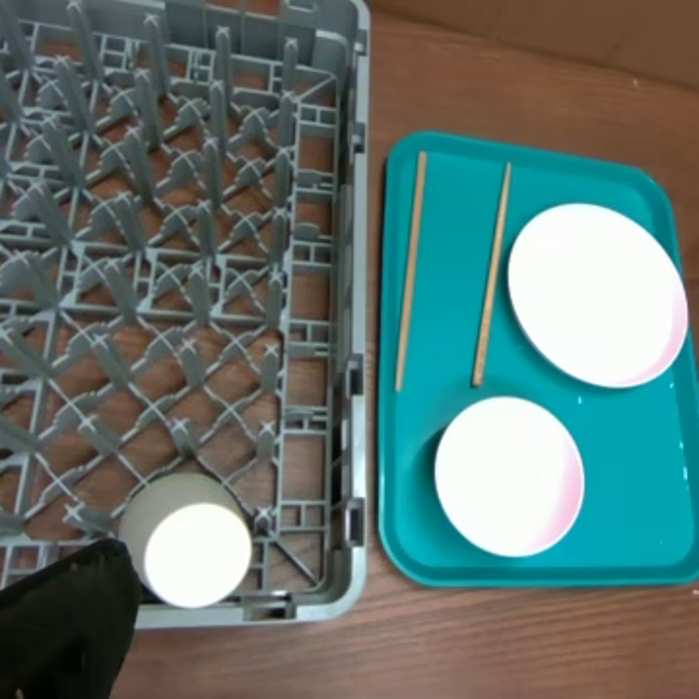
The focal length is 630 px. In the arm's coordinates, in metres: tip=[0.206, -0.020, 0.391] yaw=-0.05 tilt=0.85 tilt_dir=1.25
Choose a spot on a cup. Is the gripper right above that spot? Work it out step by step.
Cup: at (193, 554)
Going straight down, the gripper lands at: (279, 582)
Offset right in the image ≈ -0.054 m
Offset up in the image ≈ 0.013 m
Image right, in the arm's axes = (cos(yaw), sin(yaw)) = (cos(-0.05), sin(-0.05)) = (0.999, -0.050)
Image up, in the arm's axes = (-sin(yaw), cos(yaw)) = (0.050, 0.999)
Move = offset right × image right + offset up × image up = -0.054 × (0.999, -0.050) + 0.013 × (0.050, 0.999) = (-0.053, 0.016) m
Target = tip + move = (0.206, -0.020) + (-0.053, 0.016) = (0.153, -0.004) m
Distance to move = √((-0.053)² + 0.016²) = 0.055 m
Lined up (within 0.02 m)? 0.055 ≥ 0.02, so no
